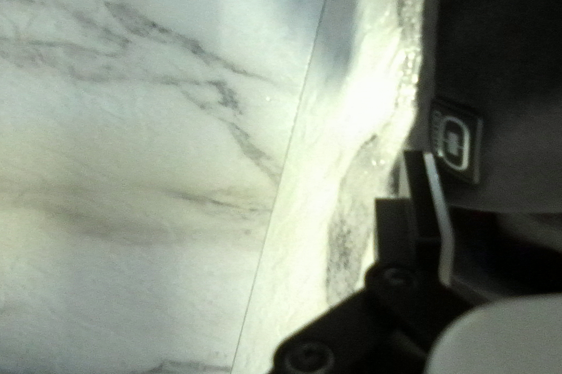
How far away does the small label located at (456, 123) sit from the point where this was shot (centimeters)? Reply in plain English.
From where the picture was taken, the small label located at (456, 123) is about 16.3 cm away.

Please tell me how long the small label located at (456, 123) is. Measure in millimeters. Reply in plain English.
Physically, the small label located at (456, 123) is about 21 mm in length.

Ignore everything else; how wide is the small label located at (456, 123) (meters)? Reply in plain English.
The breadth of the small label located at (456, 123) is about 0.015 m.

